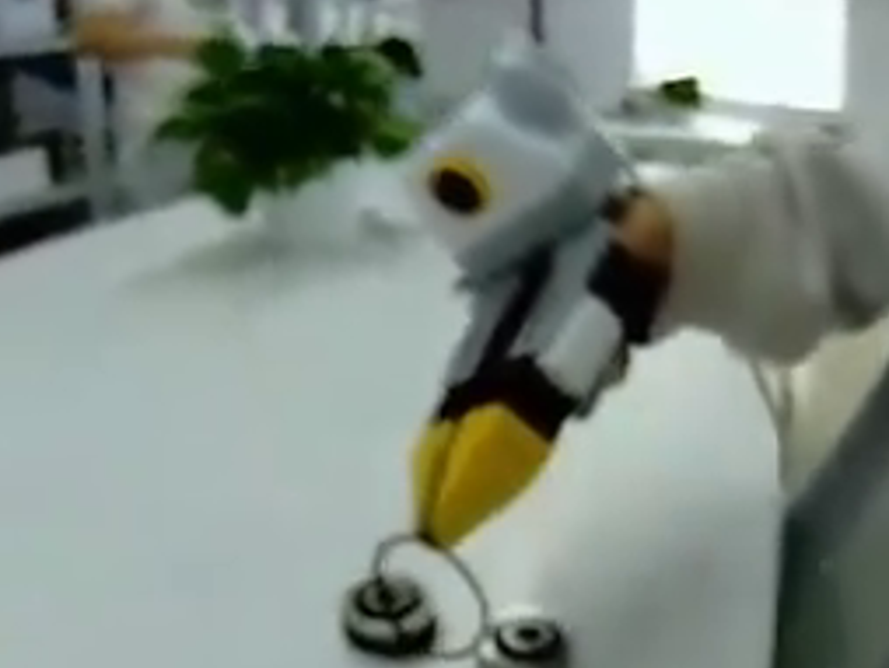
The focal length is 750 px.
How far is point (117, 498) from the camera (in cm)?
43.4
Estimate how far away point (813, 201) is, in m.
0.288
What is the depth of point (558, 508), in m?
0.412
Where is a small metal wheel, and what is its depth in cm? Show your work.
Position in the image: (390, 620)
Opposite edges: (341, 617), (435, 617)
Size in the image = 435 - 341 = 94 px
Actual size ≈ 4.0 cm
Distance from the camera = focal length * actual size / size in the image = 750 * 4.0 / 94 = 31.9 cm
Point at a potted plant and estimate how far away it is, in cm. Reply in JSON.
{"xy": [281, 120], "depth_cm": 86.4}
